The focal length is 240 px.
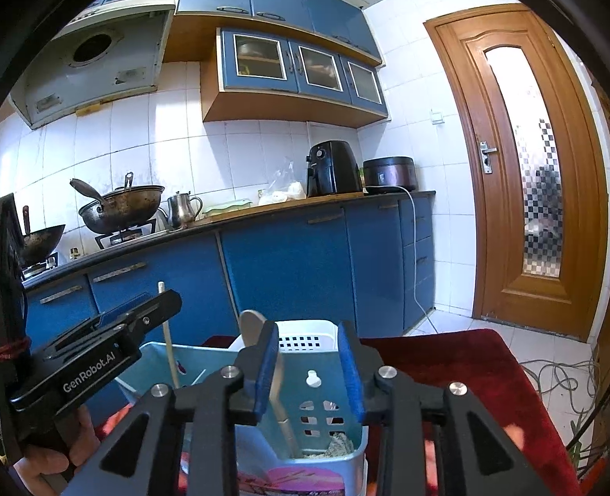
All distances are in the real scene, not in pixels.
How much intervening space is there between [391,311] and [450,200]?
0.741 metres

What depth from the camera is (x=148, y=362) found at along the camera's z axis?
6.52 inches

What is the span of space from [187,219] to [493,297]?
5.369ft

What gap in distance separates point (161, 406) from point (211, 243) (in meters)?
0.584

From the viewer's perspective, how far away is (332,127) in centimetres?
146.2

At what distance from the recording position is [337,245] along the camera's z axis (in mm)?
853

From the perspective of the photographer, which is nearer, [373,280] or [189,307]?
[189,307]

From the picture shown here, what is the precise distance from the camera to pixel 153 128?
0.858 meters

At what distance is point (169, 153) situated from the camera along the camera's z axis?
922mm

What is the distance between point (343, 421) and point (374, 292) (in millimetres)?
893

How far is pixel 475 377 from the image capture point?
0.212 metres

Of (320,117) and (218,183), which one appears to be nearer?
(218,183)

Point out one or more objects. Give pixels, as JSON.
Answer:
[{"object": "pale plastic spoon", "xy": [276, 387]}]

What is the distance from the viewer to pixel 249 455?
0.094 m

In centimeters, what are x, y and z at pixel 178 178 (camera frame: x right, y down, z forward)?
(-57.9, -33.1, 96.0)

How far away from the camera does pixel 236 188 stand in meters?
1.132

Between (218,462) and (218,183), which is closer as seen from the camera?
(218,462)

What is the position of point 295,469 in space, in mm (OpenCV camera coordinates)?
(-6, 125, 93)
